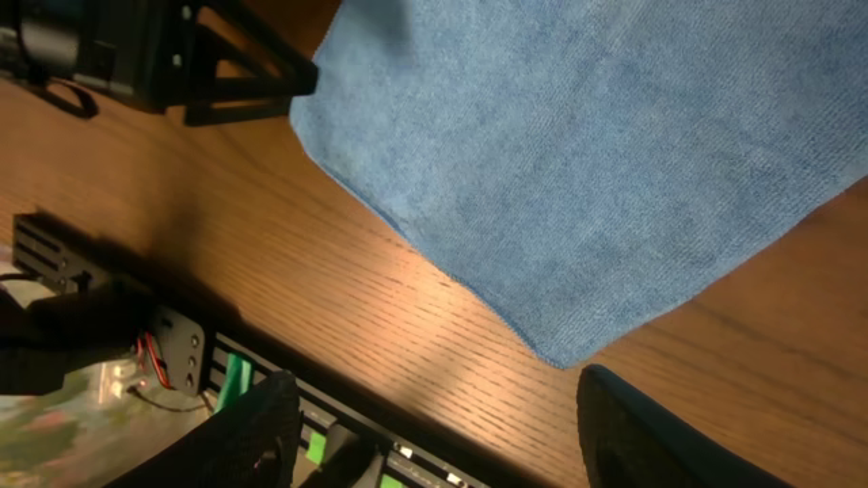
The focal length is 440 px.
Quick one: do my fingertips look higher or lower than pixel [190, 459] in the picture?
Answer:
higher
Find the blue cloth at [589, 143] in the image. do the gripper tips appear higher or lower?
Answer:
lower
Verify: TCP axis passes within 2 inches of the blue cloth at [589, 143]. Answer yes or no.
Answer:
no
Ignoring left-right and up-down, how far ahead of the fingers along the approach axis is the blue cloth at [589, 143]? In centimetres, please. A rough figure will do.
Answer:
17 centimetres
